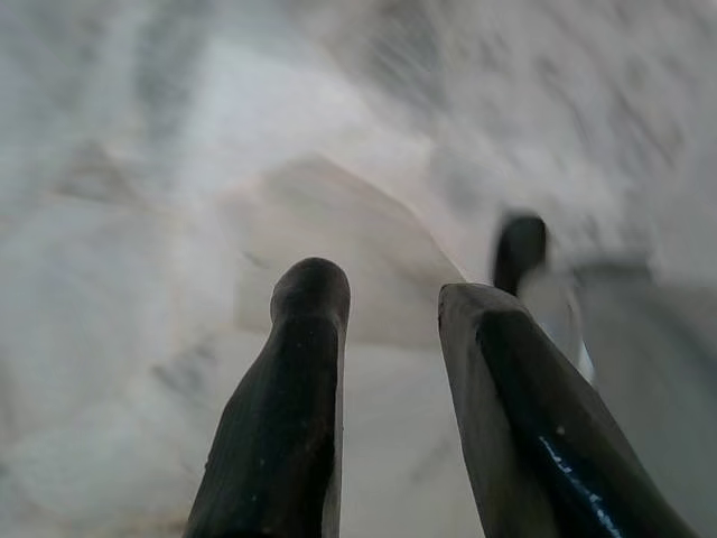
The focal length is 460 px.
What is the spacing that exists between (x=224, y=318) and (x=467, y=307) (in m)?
0.60

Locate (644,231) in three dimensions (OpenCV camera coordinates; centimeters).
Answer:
(37.2, -4.8, 59.2)

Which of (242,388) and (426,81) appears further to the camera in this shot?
(426,81)

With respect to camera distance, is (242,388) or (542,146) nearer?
(242,388)

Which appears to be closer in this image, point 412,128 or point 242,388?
point 242,388

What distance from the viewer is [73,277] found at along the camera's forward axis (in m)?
0.72

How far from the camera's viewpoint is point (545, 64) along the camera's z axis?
0.57 meters

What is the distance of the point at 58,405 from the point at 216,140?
1.862 feet

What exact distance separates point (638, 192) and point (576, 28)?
0.731 ft

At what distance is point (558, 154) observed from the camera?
1.918 feet

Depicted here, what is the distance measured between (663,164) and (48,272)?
0.93 m

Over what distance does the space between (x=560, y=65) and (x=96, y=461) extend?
0.96 m

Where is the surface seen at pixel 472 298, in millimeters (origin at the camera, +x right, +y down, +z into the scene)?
(20, 5, 81)

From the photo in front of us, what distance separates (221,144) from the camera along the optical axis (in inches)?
23.79

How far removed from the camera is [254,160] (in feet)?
1.98

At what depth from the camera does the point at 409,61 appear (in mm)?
582

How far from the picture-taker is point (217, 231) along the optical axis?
620mm

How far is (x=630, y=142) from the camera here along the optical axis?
0.58 metres

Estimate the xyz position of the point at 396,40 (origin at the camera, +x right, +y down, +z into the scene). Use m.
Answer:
(0.044, -0.292, 0.581)

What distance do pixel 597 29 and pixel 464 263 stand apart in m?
0.34

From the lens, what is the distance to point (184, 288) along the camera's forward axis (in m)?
0.64
